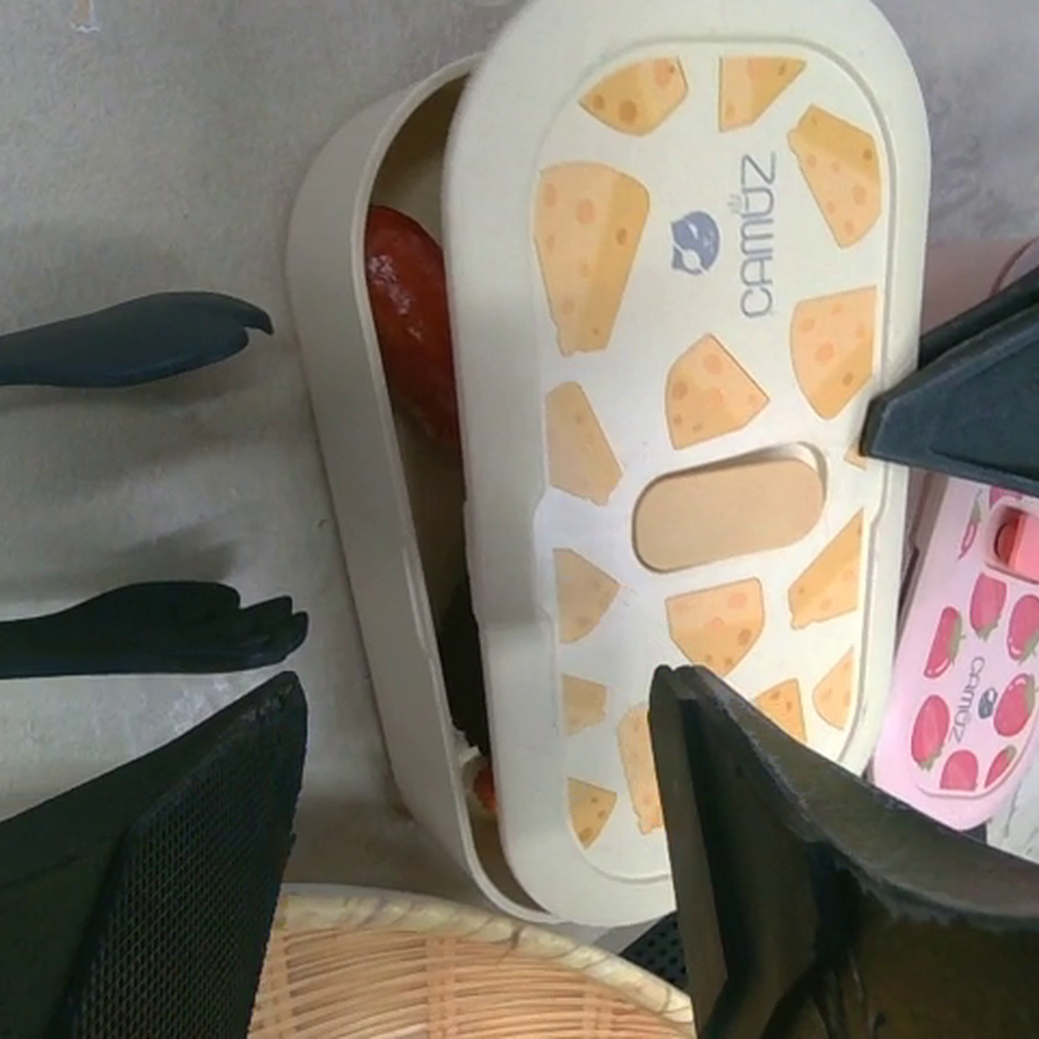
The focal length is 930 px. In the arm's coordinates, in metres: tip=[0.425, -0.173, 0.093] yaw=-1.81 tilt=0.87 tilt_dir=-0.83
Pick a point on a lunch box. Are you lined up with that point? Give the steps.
Lunch box: pixel (336, 433)
Going straight down, the gripper lands at: (372, 616)
Gap right in the picture ≈ -0.002 m
Gap up in the picture ≈ 0.035 m
Picture right, in the arm's axes = (cos(yaw), sin(yaw)) = (cos(-1.81), sin(-1.81)) = (-0.237, -0.972)
Picture up, in the arm's axes = (-sin(yaw), cos(yaw)) = (0.972, -0.237)
Move = gap right × picture right + gap up × picture up = -0.002 × (-0.237, -0.972) + 0.035 × (0.972, -0.237) = (0.034, -0.006) m
Goal = tip + move = (0.425, -0.173) + (0.034, -0.006) = (0.459, -0.179) m
Distance to move = √(0.034² + (-0.006)²) = 0.035 m
Lined up (within 0.02 m)? 0.035 ≥ 0.02, so no
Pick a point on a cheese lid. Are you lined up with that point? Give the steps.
Cheese lid: pixel (706, 280)
Going straight down, the gripper lands at: (372, 616)
Gap right in the picture ≈ 0.045 m
Gap up in the picture ≈ 0.065 m
Picture right, in the arm's axes = (cos(yaw), sin(yaw)) = (cos(-1.81), sin(-1.81)) = (-0.237, -0.972)
Picture up, in the arm's axes = (-sin(yaw), cos(yaw)) = (0.972, -0.237)
Move = gap right × picture right + gap up × picture up = 0.045 × (-0.237, -0.972) + 0.065 × (0.972, -0.237) = (0.053, -0.059) m
Goal = tip + move = (0.425, -0.173) + (0.053, -0.059) = (0.478, -0.232) m
Distance to move = √(0.053² + (-0.059)²) = 0.079 m
Lined up (within 0.02 m)? 0.079 ≥ 0.02, so no
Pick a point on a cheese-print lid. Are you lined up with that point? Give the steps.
Cheese-print lid: pixel (706, 366)
Going straight down, the gripper lands at: (372, 616)
Gap right in the picture ≈ 0.047 m
Gap up in the picture ≈ 0.049 m
Picture right, in the arm's axes = (cos(yaw), sin(yaw)) = (cos(-1.81), sin(-1.81)) = (-0.237, -0.972)
Picture up, in the arm's axes = (-sin(yaw), cos(yaw)) = (0.972, -0.237)
Move = gap right × picture right + gap up × picture up = 0.047 × (-0.237, -0.972) + 0.049 × (0.972, -0.237) = (0.036, -0.057) m
Goal = tip + move = (0.425, -0.173) + (0.036, -0.057) = (0.461, -0.230) m
Distance to move = √(0.036² + (-0.057)²) = 0.067 m
Lined up (within 0.02 m)? 0.067 ≥ 0.02, so no
